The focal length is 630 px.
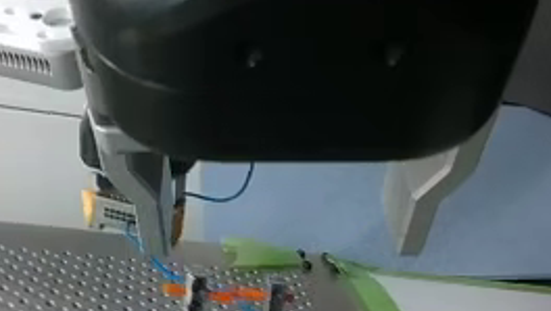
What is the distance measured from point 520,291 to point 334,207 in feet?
0.80

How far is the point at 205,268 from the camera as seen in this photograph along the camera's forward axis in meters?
0.61

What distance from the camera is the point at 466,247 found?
791 millimetres

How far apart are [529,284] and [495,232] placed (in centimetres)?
8.8

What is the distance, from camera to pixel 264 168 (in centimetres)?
91.8

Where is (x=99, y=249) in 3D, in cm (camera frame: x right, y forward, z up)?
(-17.2, 60.5, -9.1)

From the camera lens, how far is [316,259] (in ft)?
2.25

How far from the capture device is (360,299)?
603 mm

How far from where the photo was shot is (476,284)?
0.72 meters

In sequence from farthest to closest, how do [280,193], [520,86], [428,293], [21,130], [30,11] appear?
[520,86]
[21,130]
[280,193]
[428,293]
[30,11]

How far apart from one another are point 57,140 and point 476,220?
689 millimetres

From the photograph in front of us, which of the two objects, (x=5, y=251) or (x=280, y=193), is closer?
(x=5, y=251)

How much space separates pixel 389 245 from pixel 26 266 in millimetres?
427

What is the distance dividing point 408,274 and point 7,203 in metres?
0.73

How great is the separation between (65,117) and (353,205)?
1.737ft

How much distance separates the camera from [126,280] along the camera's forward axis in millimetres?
550

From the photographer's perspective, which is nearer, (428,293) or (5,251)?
(5,251)

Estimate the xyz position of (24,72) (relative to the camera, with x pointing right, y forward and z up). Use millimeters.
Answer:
(-107, 269, 36)

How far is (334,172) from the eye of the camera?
0.93 meters

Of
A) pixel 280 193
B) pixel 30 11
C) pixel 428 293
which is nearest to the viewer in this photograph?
pixel 30 11

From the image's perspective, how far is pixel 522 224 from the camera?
2.781ft

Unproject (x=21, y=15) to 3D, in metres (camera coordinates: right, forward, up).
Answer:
(-0.109, 0.274, 0.060)

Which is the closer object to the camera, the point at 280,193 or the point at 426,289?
the point at 426,289
